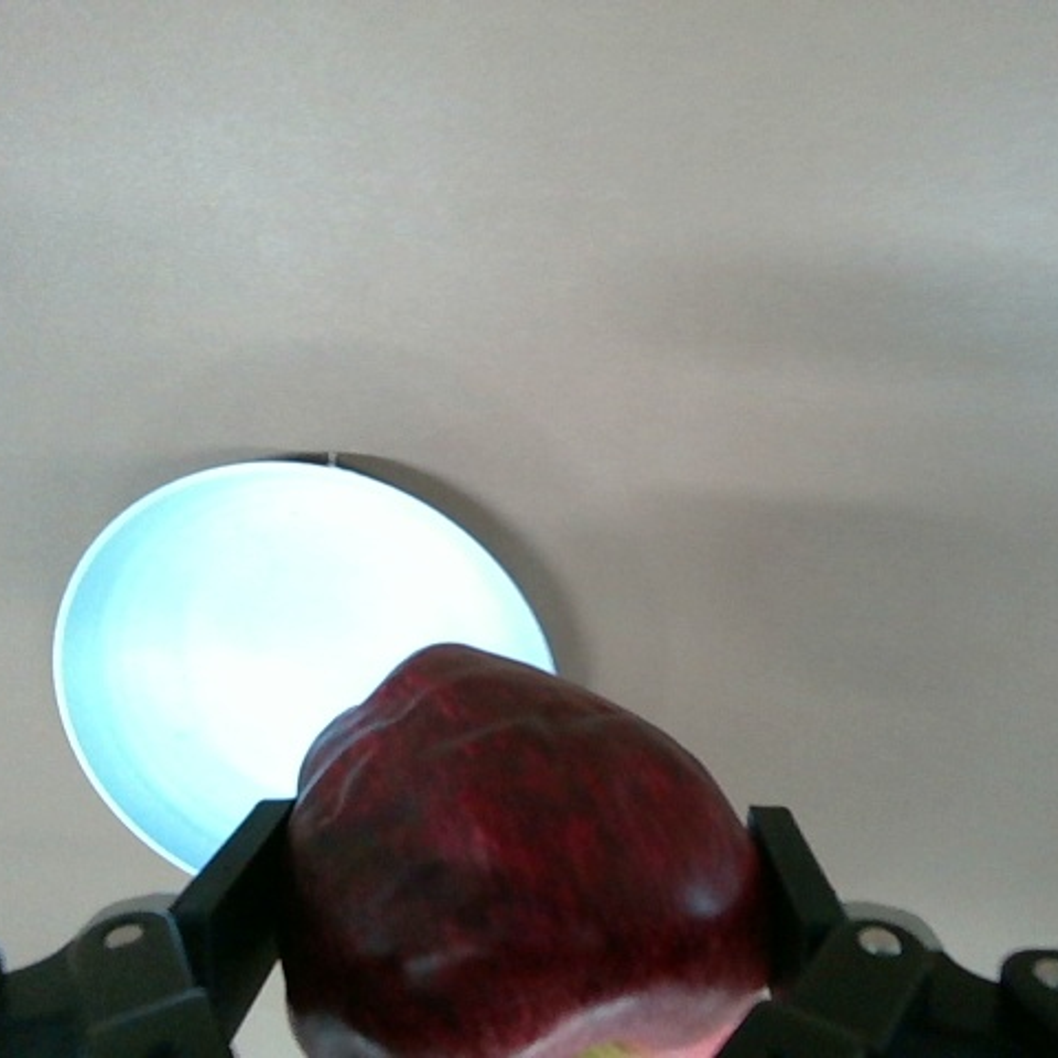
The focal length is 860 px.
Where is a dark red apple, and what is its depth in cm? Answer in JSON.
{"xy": [523, 876], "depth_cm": 10.8}
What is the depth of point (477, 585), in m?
0.33
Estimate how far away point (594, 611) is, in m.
0.35
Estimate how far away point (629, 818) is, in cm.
11.6
